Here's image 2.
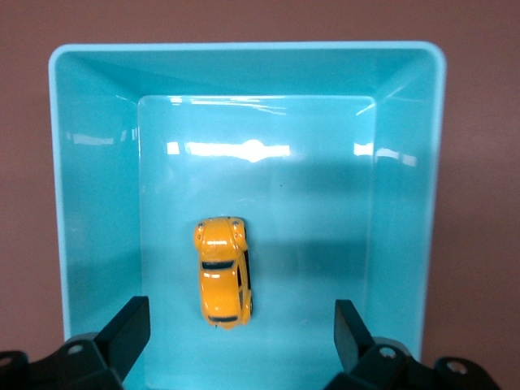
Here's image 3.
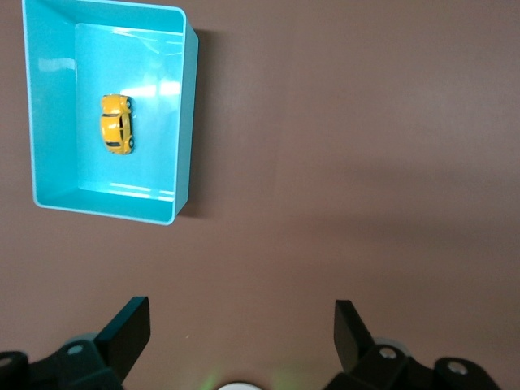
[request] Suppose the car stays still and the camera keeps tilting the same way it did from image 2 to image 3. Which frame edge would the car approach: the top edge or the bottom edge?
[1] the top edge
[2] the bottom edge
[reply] [1] the top edge
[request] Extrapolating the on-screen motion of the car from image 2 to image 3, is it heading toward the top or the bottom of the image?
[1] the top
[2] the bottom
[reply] [1] the top
